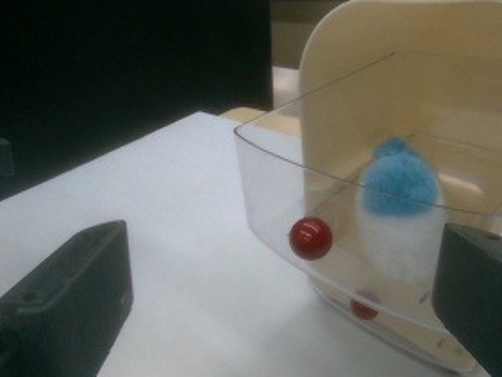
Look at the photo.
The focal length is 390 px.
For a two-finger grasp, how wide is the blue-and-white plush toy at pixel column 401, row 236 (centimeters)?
2.8 cm
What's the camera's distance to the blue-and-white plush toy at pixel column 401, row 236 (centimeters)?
13.5 cm
